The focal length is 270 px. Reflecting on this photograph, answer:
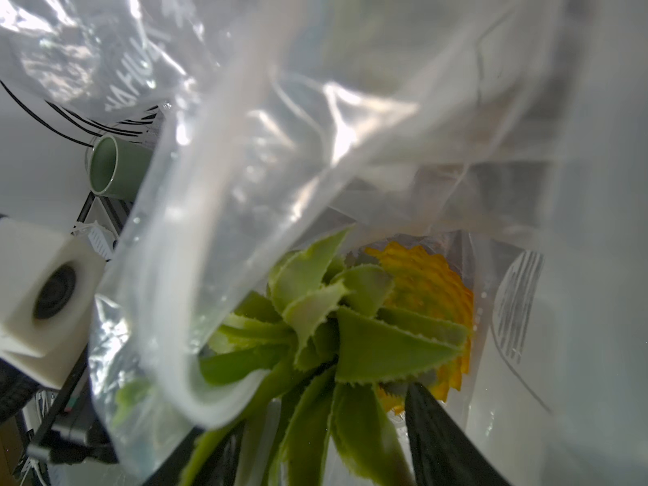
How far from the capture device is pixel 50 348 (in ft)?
0.328

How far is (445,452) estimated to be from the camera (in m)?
0.064

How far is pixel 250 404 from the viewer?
0.078 meters

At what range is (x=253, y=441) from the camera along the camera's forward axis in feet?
0.249

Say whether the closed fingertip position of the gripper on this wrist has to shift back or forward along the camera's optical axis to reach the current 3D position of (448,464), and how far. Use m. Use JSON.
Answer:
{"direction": "back", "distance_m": 0.035}

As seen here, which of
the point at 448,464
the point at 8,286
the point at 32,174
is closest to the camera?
the point at 448,464

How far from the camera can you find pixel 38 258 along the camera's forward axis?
3.46 inches

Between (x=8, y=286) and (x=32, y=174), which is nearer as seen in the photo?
(x=8, y=286)

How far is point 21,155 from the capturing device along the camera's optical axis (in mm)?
447

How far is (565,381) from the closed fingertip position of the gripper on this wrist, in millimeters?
208

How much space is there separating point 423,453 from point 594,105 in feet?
0.858

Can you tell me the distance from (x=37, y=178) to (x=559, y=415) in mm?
772

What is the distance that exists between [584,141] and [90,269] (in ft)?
1.035

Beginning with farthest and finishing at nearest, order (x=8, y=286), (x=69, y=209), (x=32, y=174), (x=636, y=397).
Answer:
(x=69, y=209) > (x=32, y=174) > (x=636, y=397) > (x=8, y=286)

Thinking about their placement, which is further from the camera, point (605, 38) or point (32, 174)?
point (32, 174)

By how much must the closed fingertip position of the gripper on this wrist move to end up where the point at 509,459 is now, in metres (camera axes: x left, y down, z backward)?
(-0.142, 0.105, -0.114)

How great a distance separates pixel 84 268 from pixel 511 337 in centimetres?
27.3

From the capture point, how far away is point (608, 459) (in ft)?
0.605

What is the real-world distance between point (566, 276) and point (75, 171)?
2.406ft

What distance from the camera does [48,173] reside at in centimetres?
48.7

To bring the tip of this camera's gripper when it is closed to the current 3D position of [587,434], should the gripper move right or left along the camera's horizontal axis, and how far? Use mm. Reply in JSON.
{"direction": "right", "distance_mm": 184}

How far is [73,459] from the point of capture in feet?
0.402

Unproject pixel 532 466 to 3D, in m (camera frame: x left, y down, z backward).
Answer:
(-0.156, 0.156, -0.203)

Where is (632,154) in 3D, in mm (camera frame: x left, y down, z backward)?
(-217, -58, -189)

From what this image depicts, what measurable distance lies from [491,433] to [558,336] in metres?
0.088

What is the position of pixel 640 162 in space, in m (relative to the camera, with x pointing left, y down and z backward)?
(-0.220, -0.052, -0.187)

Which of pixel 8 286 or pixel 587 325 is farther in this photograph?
pixel 587 325
